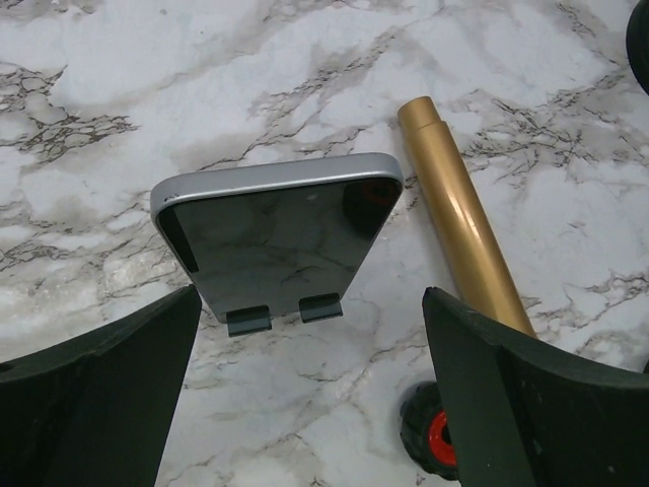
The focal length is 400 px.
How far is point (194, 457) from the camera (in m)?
0.25
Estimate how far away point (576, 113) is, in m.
0.31
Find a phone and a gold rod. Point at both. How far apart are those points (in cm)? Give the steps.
Phone: pixel (271, 240), depth ~ 13.2 cm
Gold rod: pixel (477, 261), depth ~ 25.4 cm
Gap in the image plane ~ 11.5 cm
Depth gap = 25.4 - 13.2 = 12.2 cm
Distance = sqrt(gap in the image plane**2 + depth gap**2) = sqrt(11.5**2 + 12.2**2) = 16.8 cm
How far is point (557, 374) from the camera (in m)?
0.07
